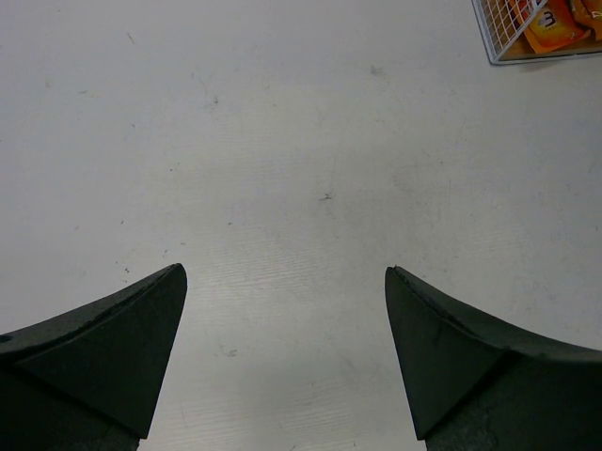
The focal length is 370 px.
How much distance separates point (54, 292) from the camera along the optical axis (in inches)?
14.34

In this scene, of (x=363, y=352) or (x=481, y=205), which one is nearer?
(x=363, y=352)

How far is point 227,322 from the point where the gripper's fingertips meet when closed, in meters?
0.24

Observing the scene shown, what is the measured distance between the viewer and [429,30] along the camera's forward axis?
457 millimetres

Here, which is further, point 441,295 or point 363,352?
point 363,352

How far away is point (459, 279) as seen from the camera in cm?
38.6

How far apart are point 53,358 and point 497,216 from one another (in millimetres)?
429

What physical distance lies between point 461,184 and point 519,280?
0.12m

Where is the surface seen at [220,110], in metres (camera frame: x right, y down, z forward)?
(-0.089, -0.135, 0.418)

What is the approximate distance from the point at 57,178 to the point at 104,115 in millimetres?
86

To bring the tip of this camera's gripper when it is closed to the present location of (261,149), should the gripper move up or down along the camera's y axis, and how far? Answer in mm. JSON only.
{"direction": "up", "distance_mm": 105}

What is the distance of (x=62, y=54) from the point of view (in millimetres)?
425

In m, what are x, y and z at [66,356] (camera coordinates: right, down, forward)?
(-0.047, 0.026, 0.074)

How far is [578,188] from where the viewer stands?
16.41 inches

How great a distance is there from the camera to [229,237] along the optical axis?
385mm

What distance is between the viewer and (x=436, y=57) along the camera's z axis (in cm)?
44.8

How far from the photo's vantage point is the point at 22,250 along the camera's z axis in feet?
1.22

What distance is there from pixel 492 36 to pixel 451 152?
6.41 inches

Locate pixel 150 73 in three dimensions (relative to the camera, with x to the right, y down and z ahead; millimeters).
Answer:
(-172, -180, 424)

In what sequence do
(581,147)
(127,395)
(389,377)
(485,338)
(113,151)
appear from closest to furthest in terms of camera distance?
(485,338)
(127,395)
(389,377)
(113,151)
(581,147)

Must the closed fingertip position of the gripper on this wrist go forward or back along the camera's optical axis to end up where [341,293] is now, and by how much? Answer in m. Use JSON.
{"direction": "forward", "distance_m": 0.228}

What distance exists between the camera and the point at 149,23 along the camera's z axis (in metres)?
0.44

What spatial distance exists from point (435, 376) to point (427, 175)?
13.68 inches

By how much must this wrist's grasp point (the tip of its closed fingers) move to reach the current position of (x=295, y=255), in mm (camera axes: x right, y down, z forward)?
(2, 9, 235)

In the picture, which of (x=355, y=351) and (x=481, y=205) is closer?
(x=355, y=351)

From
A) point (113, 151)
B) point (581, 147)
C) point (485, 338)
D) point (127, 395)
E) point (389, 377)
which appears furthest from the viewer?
point (581, 147)

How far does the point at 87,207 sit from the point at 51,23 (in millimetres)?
237
